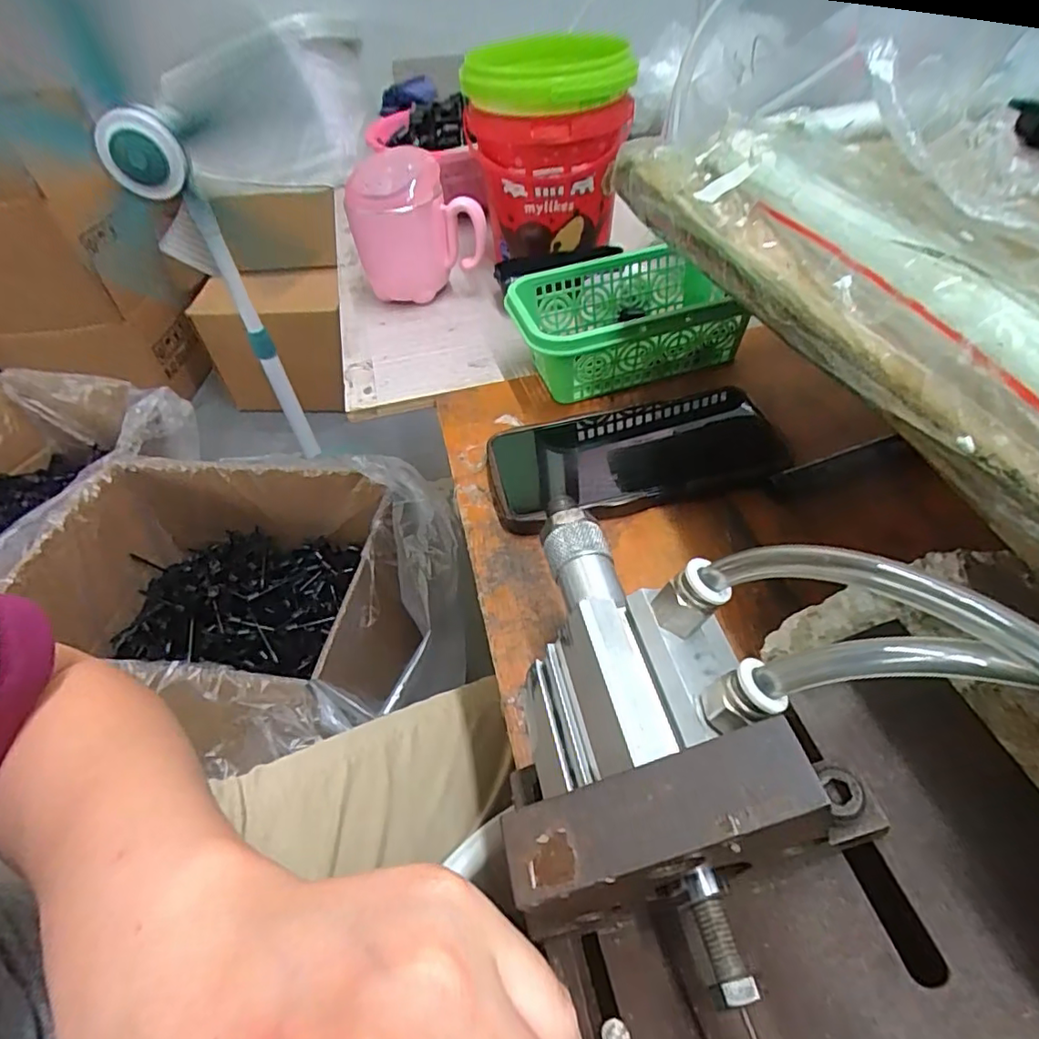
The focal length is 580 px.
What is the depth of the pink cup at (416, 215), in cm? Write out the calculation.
Opposite edges: (416, 147), (416, 304)
Real span ≈ 13.2 cm
Apparent span = 304 − 147 = 157 px
Distance from the camera = focal length × real span ÷ apparent span = 580 × 13.2 ÷ 157 = 48.8 cm
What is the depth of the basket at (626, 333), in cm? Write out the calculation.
Opposite edges: (533, 365), (746, 309)
Real span ≈ 15.1 cm
Apparent span = √((746 − 533)² + (365 − 309)²) = 220 px
Distance from the camera = focal length × real span ÷ apparent span = 580 × 15.1 ÷ 220 = 39.8 cm
